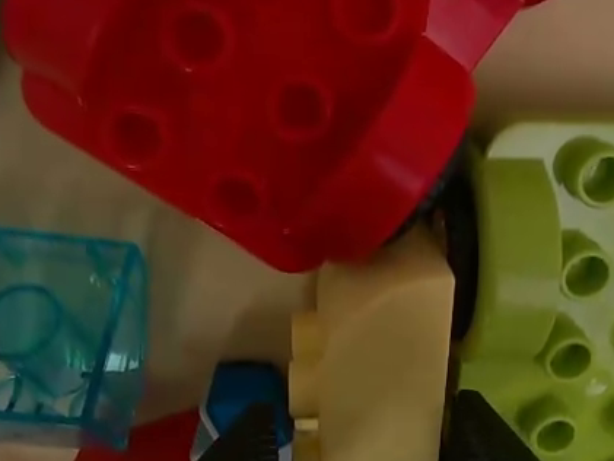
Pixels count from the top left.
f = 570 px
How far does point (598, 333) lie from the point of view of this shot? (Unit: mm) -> 97 millimeters.
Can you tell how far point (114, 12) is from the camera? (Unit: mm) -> 72 millimeters.
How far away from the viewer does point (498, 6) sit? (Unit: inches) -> 3.1 inches.
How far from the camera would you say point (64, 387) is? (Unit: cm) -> 10.0 centimeters.
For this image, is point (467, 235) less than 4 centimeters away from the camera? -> No.
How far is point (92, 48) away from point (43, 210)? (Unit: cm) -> 5.0 centimeters.
